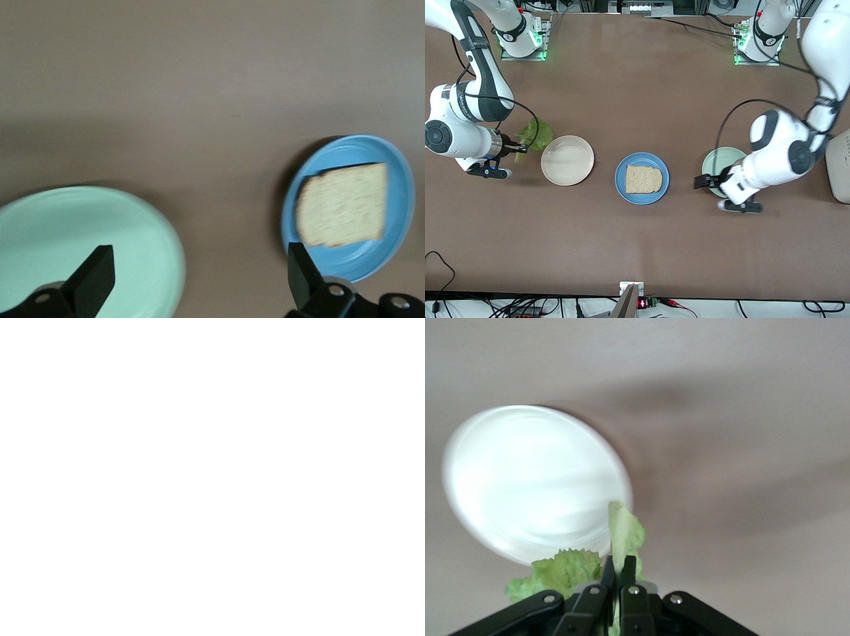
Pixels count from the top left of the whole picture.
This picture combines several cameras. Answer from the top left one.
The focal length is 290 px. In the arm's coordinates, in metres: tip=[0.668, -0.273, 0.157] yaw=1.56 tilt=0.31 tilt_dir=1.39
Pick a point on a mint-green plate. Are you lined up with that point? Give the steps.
Mint-green plate: at (76, 241)
Where the gripper would land: (166, 177)
Gap right in the image ≈ -0.094 m
Gap up in the image ≈ -0.055 m
Image right, in the arm's axes = (cos(yaw), sin(yaw)) = (cos(1.56), sin(1.56)) = (0.011, 1.000)
Image up, in the arm's axes = (-sin(yaw), cos(yaw)) = (-1.000, 0.011)
Move = gap right * image right + gap up * image up = -0.094 * (0.011, 1.000) + (-0.055) * (-1.000, 0.011) = (0.054, -0.095) m
Goal = tip + move = (0.668, -0.273) + (0.054, -0.095) = (0.722, -0.368) m
Length of the move = sqrt(0.054^2 + (-0.095)^2) = 0.109 m
Lined up (within 0.02 m)? 0.109 >= 0.02, so no
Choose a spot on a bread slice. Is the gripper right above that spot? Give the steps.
Bread slice: at (343, 204)
Where the gripper would land: (166, 177)
Gap right in the image ≈ 0.226 m
Gap up in the image ≈ -0.057 m
Image right, in the arm's axes = (cos(yaw), sin(yaw)) = (cos(1.56), sin(1.56)) = (0.011, 1.000)
Image up, in the arm's axes = (-sin(yaw), cos(yaw)) = (-1.000, 0.011)
Move = gap right * image right + gap up * image up = 0.226 * (0.011, 1.000) + (-0.057) * (-1.000, 0.011) = (0.059, 0.225) m
Goal = tip + move = (0.668, -0.273) + (0.059, 0.225) = (0.727, -0.048) m
Length of the move = sqrt(0.059^2 + 0.225^2) = 0.233 m
Lined up (within 0.02 m)? 0.233 >= 0.02, so no
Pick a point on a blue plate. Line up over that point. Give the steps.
Blue plate: at (400, 181)
Where the gripper would land: (166, 177)
Gap right in the image ≈ 0.316 m
Gap up in the image ≈ -0.035 m
Image right, in the arm's axes = (cos(yaw), sin(yaw)) = (cos(1.56), sin(1.56)) = (0.011, 1.000)
Image up, in the arm's axes = (-sin(yaw), cos(yaw)) = (-1.000, 0.011)
Move = gap right * image right + gap up * image up = 0.316 * (0.011, 1.000) + (-0.035) * (-1.000, 0.011) = (0.038, 0.316) m
Goal = tip + move = (0.668, -0.273) + (0.038, 0.316) = (0.706, 0.043) m
Length of the move = sqrt(0.038^2 + 0.316^2) = 0.318 m
Lined up before the move (within 0.02 m)? 0.318 >= 0.02, so no
